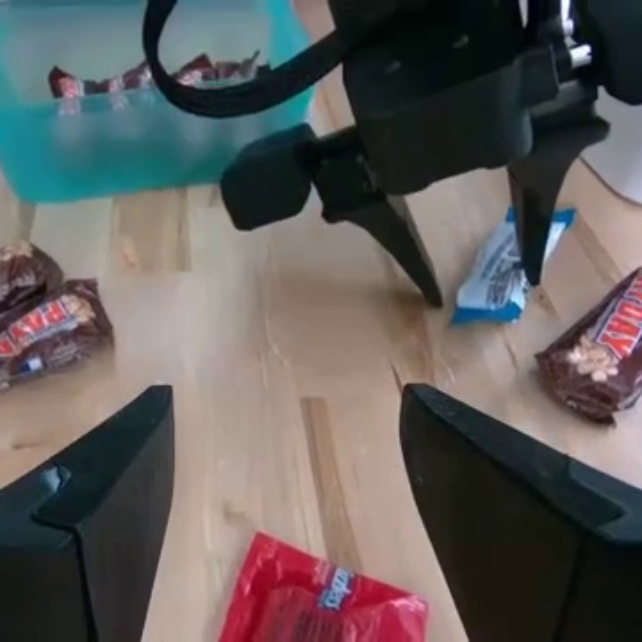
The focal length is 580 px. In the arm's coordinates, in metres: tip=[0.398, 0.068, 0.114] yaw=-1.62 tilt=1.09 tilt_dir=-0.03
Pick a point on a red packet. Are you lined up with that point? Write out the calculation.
Red packet: pixel (321, 600)
Spot straight below the gripper: (294, 602)
Offset right in the image ≈ 0.009 m
Offset up in the image ≈ -0.001 m
Image right, in the arm's axes = (cos(yaw), sin(yaw)) = (cos(-1.62), sin(-1.62)) = (-0.049, -0.999)
Image up, in the arm's axes = (-sin(yaw), cos(yaw)) = (0.999, -0.049)
Move = offset right × image right + offset up × image up = 0.009 × (-0.049, -0.999) + (-0.001) × (0.999, -0.049) = (-0.001, -0.009) m
Target = tip + move = (0.398, 0.068) + (-0.001, -0.009) = (0.397, 0.059) m
Distance to move = √((-0.001)² + (-0.009)²) = 0.009 m
Lined up (within 0.02 m)? 0.009 < 0.02, so yes
